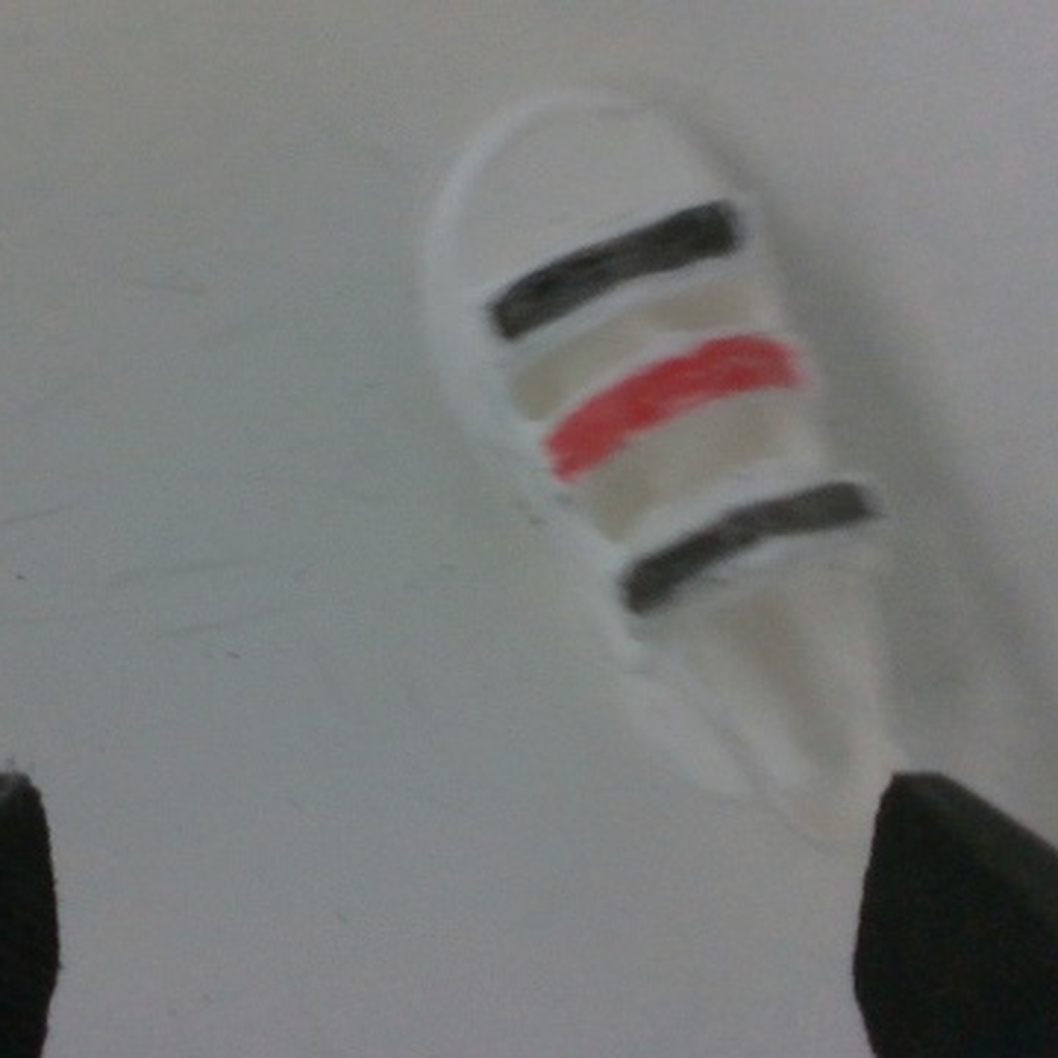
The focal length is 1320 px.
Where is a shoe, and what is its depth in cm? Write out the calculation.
Location: (668, 468)
Opposite edges: (515, 108), (833, 832)
Apparent size = sqrt((833 - 515)^2 + (832 - 108)^2) = 791 px
Physical size: about 12.6 cm
Distance from the camera = focal length * physical size / apparent size = 1320 * 12.6 / 791 = 21.0 cm
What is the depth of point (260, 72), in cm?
21.7
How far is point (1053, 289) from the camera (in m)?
0.24
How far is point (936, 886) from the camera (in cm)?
10.3
